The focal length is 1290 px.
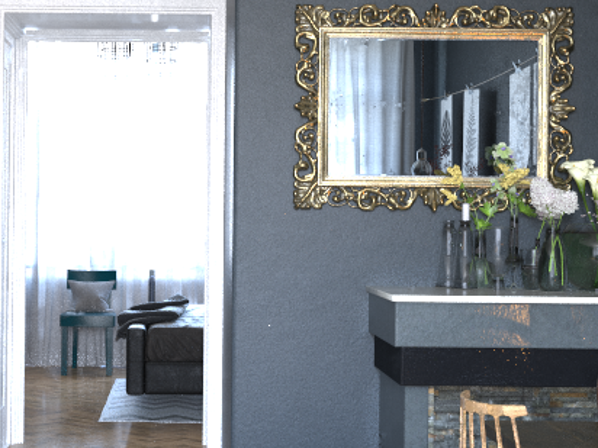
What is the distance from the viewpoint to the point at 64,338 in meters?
9.82

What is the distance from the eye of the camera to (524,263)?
4749mm

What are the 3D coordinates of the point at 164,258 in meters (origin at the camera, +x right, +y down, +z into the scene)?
(-1.10, 0.29, 10.49)

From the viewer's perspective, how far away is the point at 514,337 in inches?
171

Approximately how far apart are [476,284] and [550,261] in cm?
28

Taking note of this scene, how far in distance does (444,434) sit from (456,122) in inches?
46.0

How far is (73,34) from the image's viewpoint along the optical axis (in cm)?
683

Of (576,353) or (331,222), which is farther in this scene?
(331,222)

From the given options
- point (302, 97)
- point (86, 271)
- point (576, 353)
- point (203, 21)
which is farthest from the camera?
point (86, 271)

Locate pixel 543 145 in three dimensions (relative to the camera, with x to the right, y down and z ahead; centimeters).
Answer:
(91, -29, 493)

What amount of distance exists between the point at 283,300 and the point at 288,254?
18 cm

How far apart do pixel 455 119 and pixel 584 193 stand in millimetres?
543

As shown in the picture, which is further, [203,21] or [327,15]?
[203,21]

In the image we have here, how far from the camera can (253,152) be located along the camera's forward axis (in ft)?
16.0

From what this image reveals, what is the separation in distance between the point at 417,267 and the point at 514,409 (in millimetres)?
2321

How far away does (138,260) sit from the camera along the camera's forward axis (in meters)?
10.4

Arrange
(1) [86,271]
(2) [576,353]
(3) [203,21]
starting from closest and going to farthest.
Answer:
(2) [576,353] → (3) [203,21] → (1) [86,271]

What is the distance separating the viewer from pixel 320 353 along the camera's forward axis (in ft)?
16.0

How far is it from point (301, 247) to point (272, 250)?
11 centimetres

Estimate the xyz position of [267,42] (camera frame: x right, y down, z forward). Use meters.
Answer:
(-0.12, -0.69, 4.87)

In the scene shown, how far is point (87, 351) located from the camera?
1045 cm

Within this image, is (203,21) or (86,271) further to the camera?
(86,271)

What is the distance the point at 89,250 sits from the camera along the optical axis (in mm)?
10443
